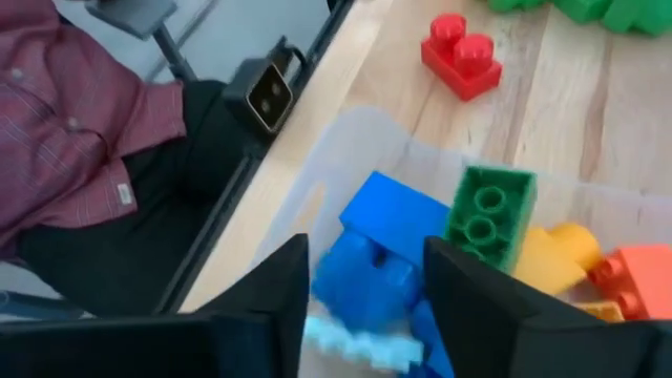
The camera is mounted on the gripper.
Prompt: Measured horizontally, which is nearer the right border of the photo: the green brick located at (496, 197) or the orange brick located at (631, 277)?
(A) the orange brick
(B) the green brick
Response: A

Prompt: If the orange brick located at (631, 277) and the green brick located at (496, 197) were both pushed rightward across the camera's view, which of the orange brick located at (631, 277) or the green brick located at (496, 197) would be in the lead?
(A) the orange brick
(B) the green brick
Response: A

